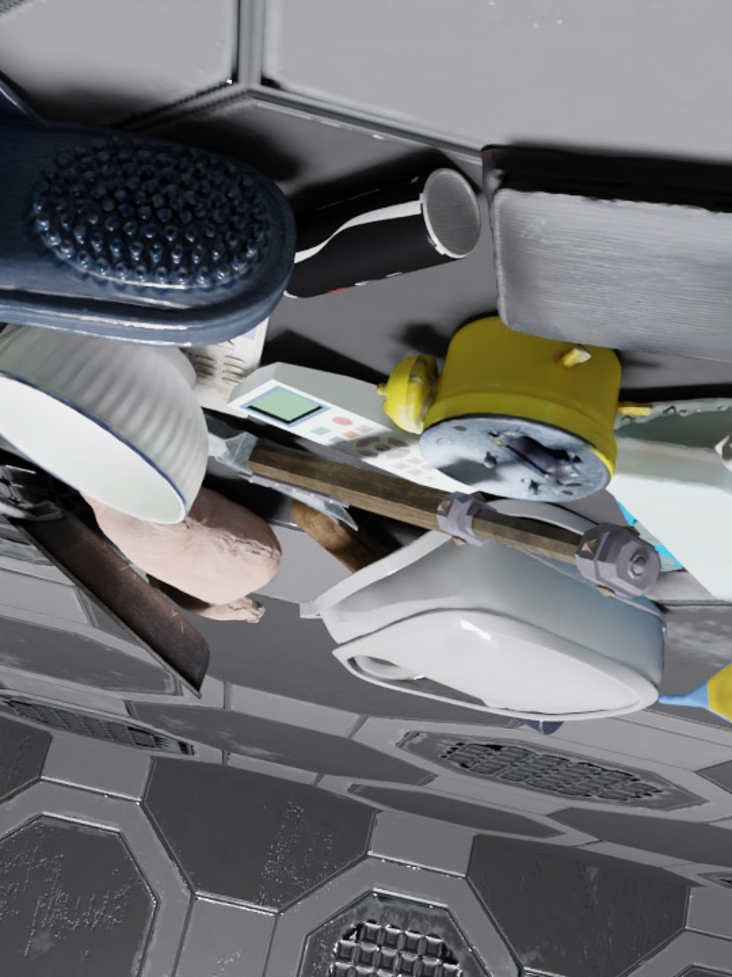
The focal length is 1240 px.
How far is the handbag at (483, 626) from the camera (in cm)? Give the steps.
Endpoints: (301, 608), (658, 689)
True size ≈ 22.7 cm
Size in pixels = √((658 − 301)² + (689 − 608)²) = 366 px
Depth = focal length × true size ÷ size in pixels = 1240 × 22.7 ÷ 366 = 76.9 cm
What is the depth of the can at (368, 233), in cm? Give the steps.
Endpoints: (292, 269), (480, 206)
True size ≈ 7.1 cm
Size in pixels = √((480 − 292)² + (269 − 206)²) = 198 px
Depth = focal length × true size ÷ size in pixels = 1240 × 7.1 ÷ 198 = 44.5 cm
